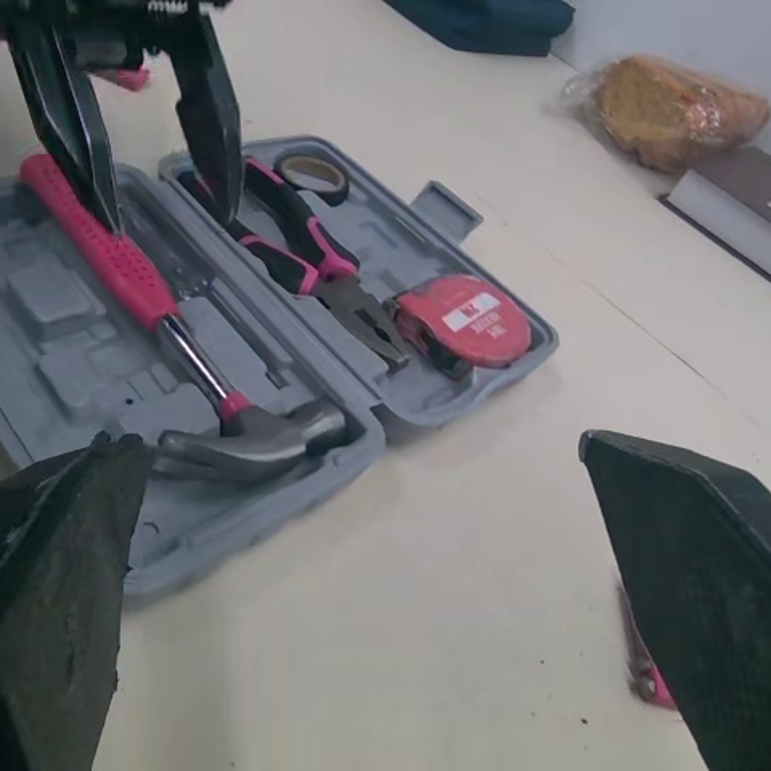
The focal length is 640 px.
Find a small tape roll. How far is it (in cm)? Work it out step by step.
Pixel: (310, 167)
Edges: (279, 159), (347, 191)
Apparent size = √((347 − 279)² + (191 − 159)²) = 75 px
True size ≈ 4.6 cm
Distance from the camera = focal length × true size ÷ apparent size = 640 × 4.6 ÷ 75 = 39.3 cm
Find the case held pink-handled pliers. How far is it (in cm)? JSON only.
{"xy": [325, 265], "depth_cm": 31.3}
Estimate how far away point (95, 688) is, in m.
0.074
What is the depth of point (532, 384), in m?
0.342
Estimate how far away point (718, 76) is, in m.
0.707
